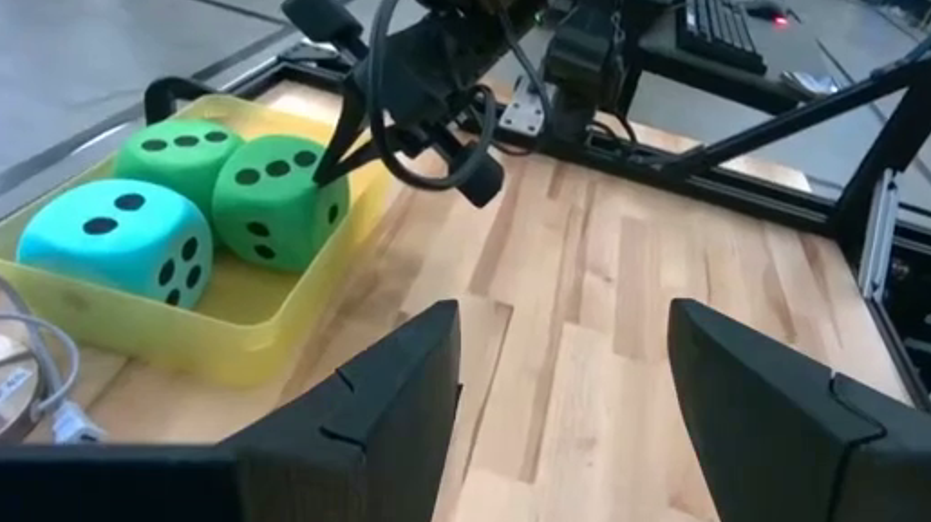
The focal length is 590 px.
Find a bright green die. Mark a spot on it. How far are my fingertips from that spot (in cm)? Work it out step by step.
Where the fingertips would meet: at (571, 321), depth ≈ 11.0 cm
Bright green die: at (281, 215), depth ≈ 42.7 cm
Forward = object depth - fingertip depth = 42.7 - 11.0 = 31.7 cm
Right of the fingertips ≈ -18.2 cm
Down from the fingertips ≈ -2.1 cm
Distance = √(forward² + right² + down²) = √(31.7² + (-18.2)² + (-2.1)²) = 36.6 cm
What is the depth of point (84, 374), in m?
0.36
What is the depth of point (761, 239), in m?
0.68
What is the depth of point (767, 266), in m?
0.63
